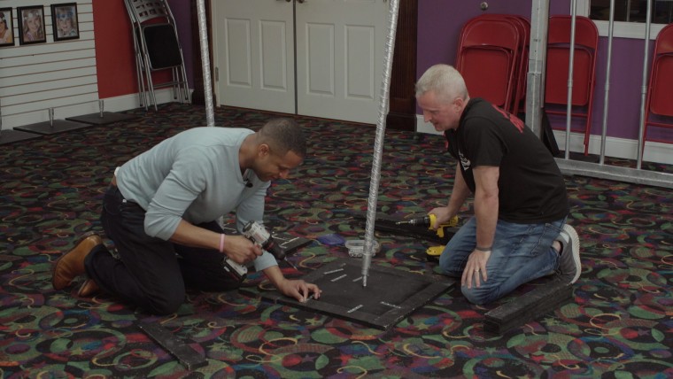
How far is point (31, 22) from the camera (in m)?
7.270
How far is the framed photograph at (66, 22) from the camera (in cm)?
754.7
